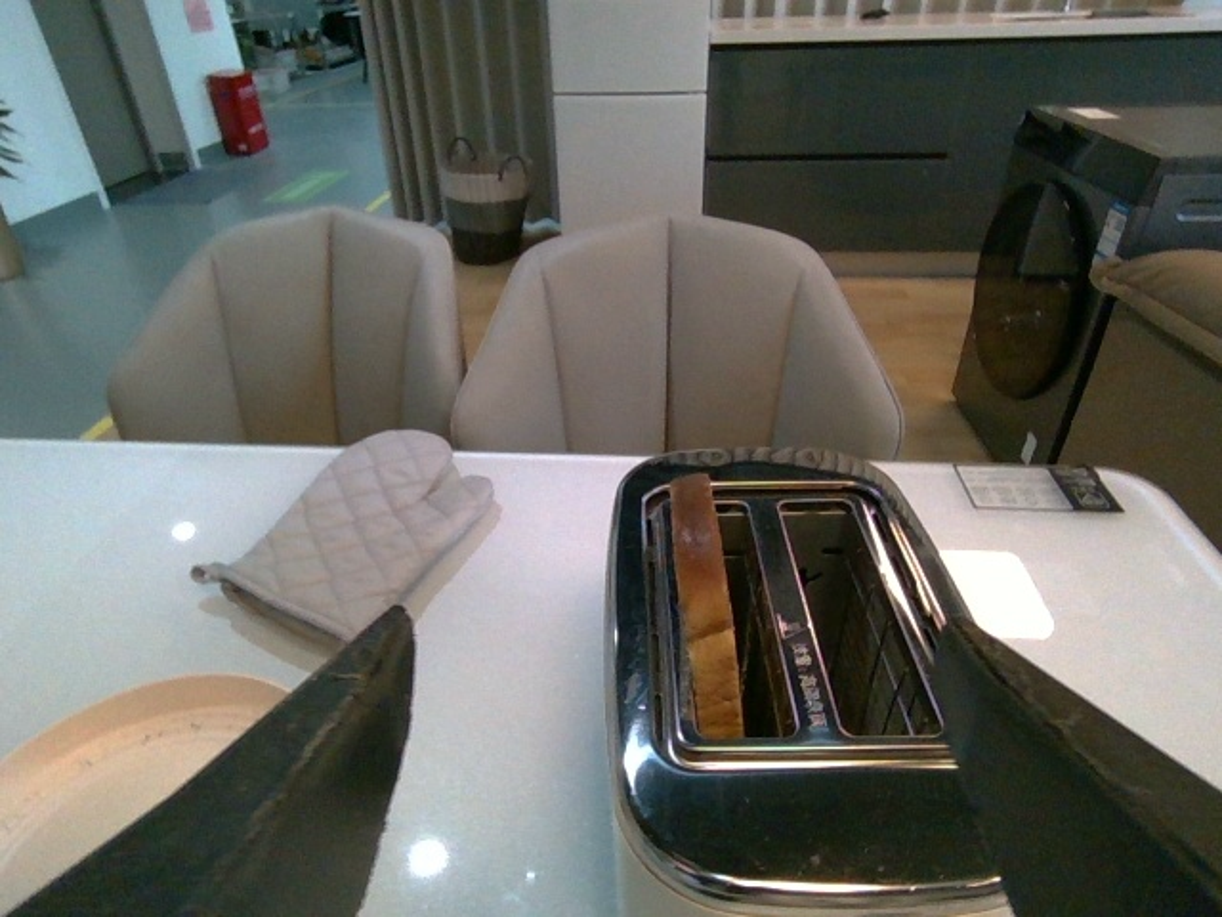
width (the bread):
2 cm.
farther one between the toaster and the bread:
The bread.
